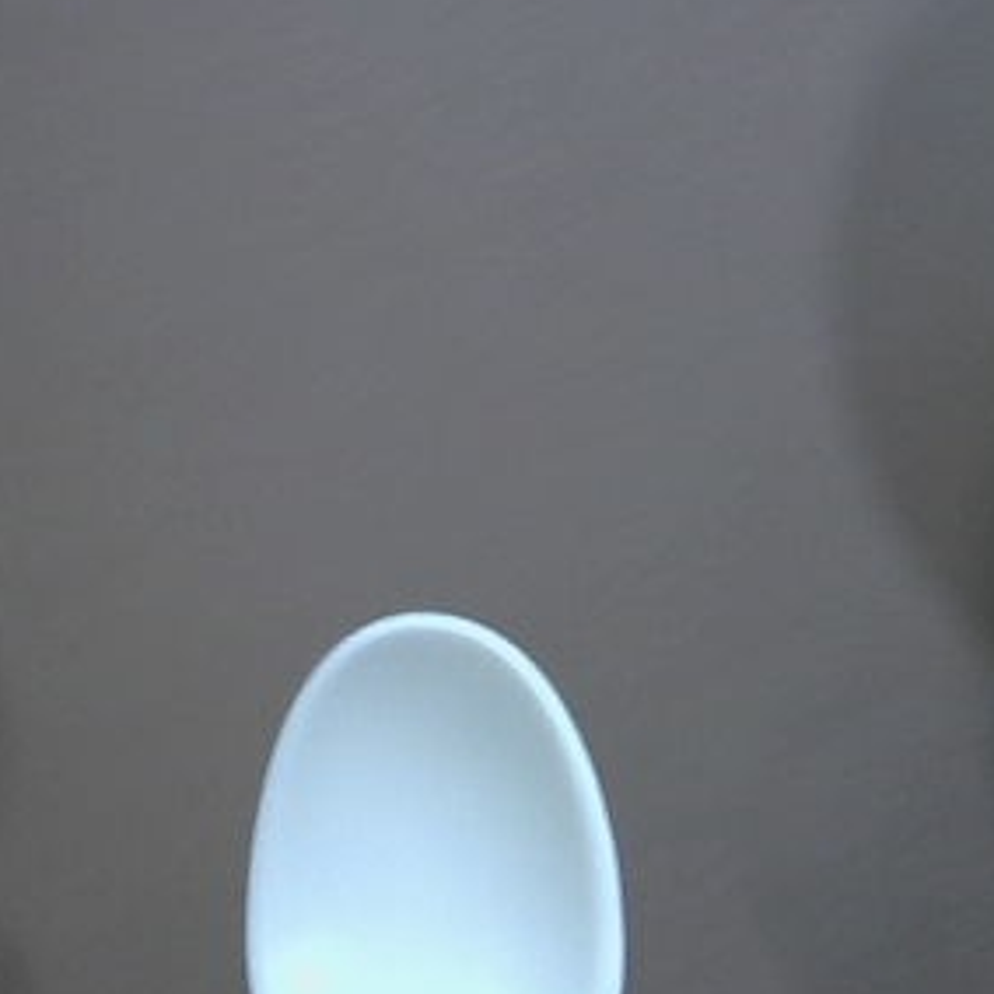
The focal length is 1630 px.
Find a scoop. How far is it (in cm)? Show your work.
Position in the image: (432, 852)
Edge pixels: (246, 950), (621, 950)
Apparent span = 621 - 246 = 375 px
Physical span ≈ 3.4 cm
Distance = focal length · physical span / apparent span = 1630 · 3.4 / 375 = 14.8 cm
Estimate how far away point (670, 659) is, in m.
0.24
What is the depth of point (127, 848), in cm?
22.6
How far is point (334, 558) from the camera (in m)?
0.23
